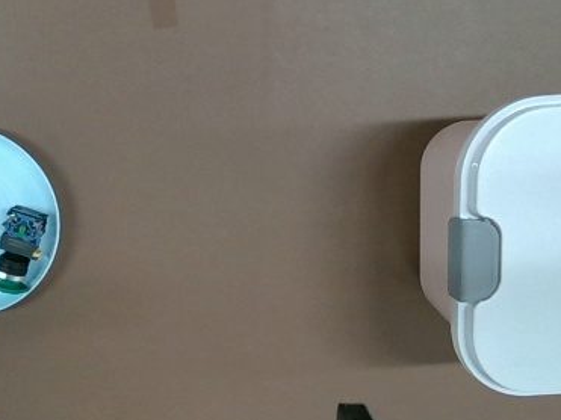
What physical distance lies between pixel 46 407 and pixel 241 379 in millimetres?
203

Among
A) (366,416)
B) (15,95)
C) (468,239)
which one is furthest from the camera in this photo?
(15,95)

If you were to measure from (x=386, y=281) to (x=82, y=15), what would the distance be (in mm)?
398

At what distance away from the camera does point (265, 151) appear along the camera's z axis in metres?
0.57

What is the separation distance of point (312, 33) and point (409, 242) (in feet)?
0.76

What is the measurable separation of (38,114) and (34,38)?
70 millimetres

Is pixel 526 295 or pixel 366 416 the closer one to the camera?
pixel 366 416

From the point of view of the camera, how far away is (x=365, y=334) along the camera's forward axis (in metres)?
0.63

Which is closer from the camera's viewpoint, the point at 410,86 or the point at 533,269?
the point at 533,269

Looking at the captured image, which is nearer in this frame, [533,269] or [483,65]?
[533,269]

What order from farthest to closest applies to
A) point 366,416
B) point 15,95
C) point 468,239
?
point 15,95 → point 468,239 → point 366,416

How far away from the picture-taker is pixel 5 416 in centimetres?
57.4

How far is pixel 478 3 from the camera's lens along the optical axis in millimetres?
587

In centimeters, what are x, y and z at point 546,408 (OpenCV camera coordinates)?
(28.5, 21.5, 67.8)

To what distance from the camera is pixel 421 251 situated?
60.3 cm

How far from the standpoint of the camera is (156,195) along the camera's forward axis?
1.846 feet

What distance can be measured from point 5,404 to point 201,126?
0.35 meters

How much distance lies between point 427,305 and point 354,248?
0.330 feet

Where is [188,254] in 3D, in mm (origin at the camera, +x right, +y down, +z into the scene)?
(-92, 44, 578)

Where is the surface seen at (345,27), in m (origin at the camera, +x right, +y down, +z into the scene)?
(0.061, -0.174, 0.567)

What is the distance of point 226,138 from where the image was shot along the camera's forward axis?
0.56m

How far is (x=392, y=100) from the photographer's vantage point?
588 millimetres

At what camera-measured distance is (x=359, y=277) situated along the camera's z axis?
0.61m
